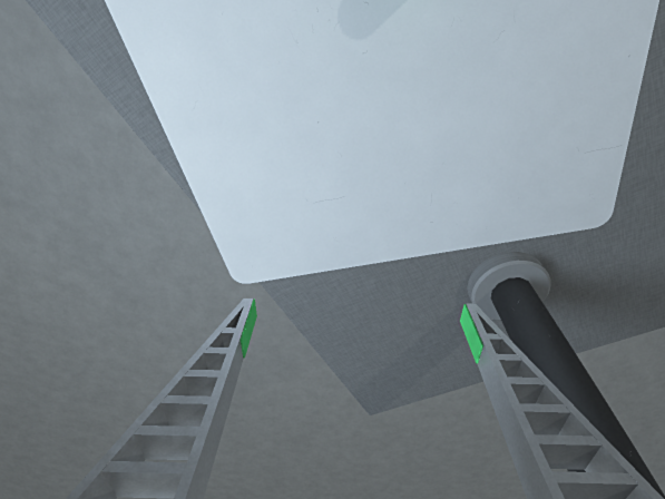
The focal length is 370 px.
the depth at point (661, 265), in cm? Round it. 43
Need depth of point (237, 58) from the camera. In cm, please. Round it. 32
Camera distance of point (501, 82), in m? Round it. 0.33
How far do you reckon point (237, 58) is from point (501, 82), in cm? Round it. 23
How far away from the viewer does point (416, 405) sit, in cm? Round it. 190
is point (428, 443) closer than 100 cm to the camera no
